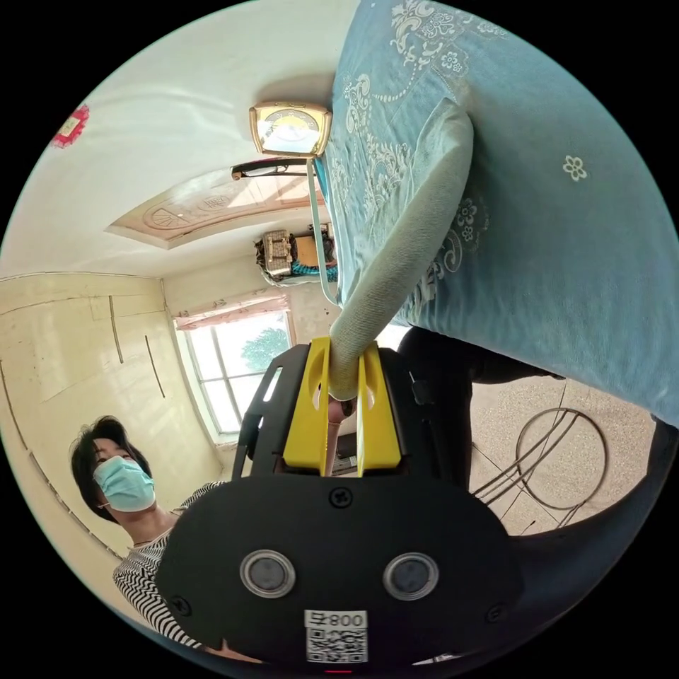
depth from camera for point x=227, y=361
a) 2.0 m b) 6.2 m c) 3.5 m
c
Looking at this photo, what's the depth of point x=477, y=378?
a) 0.4 m b) 0.7 m c) 1.2 m
a
Order point x=240, y=269 and point x=464, y=273 by distance to the camera: which is closest?
a) point x=240, y=269 b) point x=464, y=273
b
Which of point x=223, y=260 and point x=501, y=392 is at the front, depth-wise?
a) point x=501, y=392 b) point x=223, y=260
a
How far is point x=464, y=273 from point x=223, y=260?
a) 3.6 m b) 5.8 m
a
How far from the camera would you say point x=217, y=384 is?
a) 3.6 m b) 2.5 m c) 1.2 m d) 1.7 m
a
